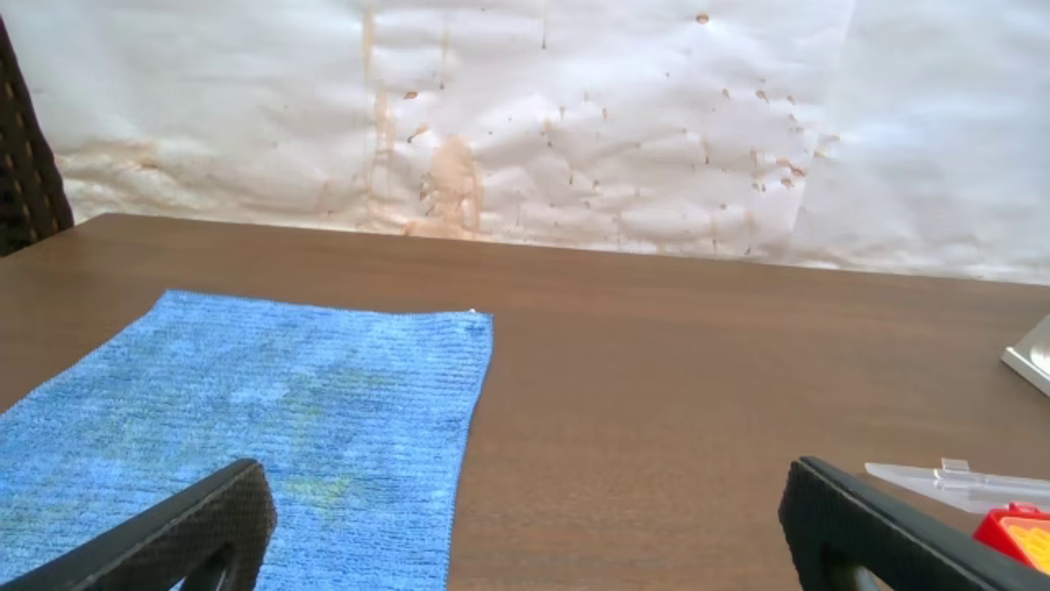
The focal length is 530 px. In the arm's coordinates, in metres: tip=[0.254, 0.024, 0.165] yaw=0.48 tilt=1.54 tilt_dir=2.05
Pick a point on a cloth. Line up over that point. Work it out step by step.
Cloth: pixel (330, 393)
Going straight down, the gripper lands: below the picture
Gap right in the picture: about -0.134 m
Gap up in the picture: about 0.221 m
Picture right, in the arm's axes = (cos(yaw), sin(yaw)) = (cos(0.48), sin(0.48)) = (0.887, 0.462)
Picture up, in the arm's axes = (-sin(yaw), cos(yaw)) = (-0.462, 0.887)
Move = gap right * picture right + gap up * picture up = -0.134 * (0.887, 0.462) + 0.221 * (-0.462, 0.887) = (-0.221, 0.134) m
Target = tip + move = (0.254, 0.024) + (-0.221, 0.134) = (0.033, 0.158) m
Distance to move = sqrt((-0.221)^2 + 0.134^2) = 0.258 m
Lined up before moving (within 0.02 m)? 0.258 >= 0.02, so no
